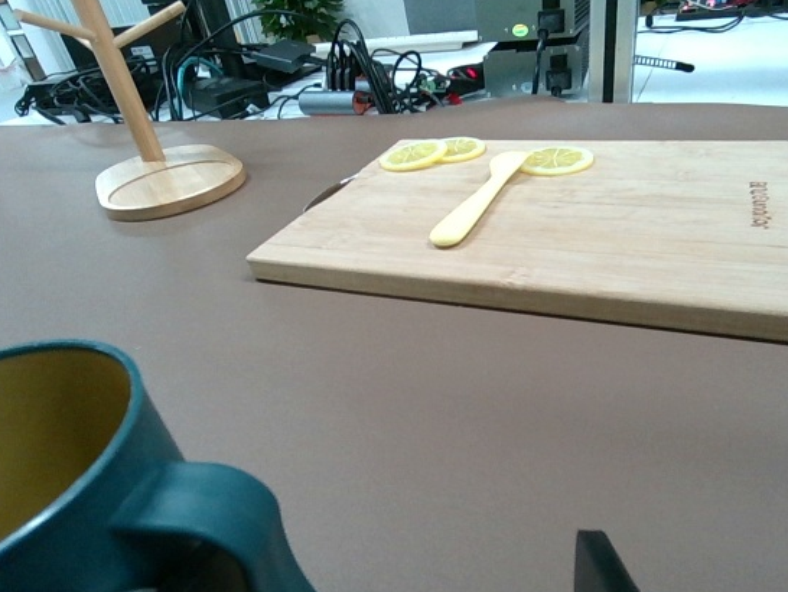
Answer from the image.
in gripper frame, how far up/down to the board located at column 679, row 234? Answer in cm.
up 11.4 cm
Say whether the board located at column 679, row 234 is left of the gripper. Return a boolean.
false
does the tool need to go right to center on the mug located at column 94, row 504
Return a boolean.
false
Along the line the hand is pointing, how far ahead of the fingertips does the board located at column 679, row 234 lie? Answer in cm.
17.0 cm
